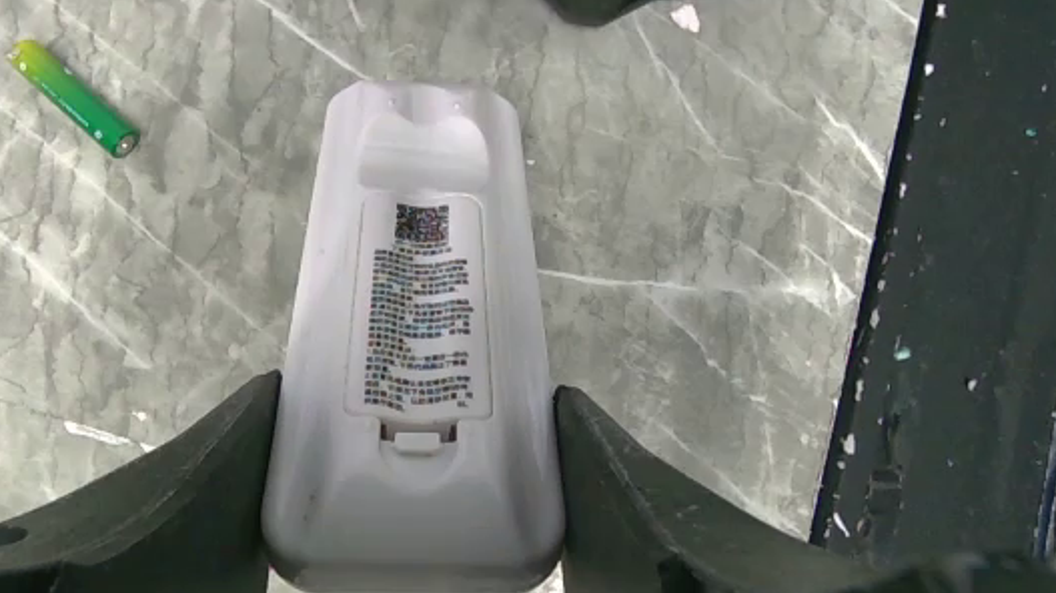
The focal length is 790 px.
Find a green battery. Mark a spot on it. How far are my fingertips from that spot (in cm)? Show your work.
Where the fingertips would meet: at (427, 403), depth ≈ 14.9 cm
Green battery: at (35, 63), depth ≈ 22.6 cm
Forward = object depth - fingertip depth = 22.6 - 14.9 = 7.7 cm
Right of the fingertips ≈ -11.7 cm
Down from the fingertips ≈ -9.0 cm
Distance = sqrt(forward^2 + right^2 + down^2) = sqrt(7.7^2 + (-11.7)^2 + (-9.0)^2) = 16.6 cm
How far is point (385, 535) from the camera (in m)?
0.116
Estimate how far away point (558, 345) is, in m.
0.229
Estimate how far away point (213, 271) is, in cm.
22.8
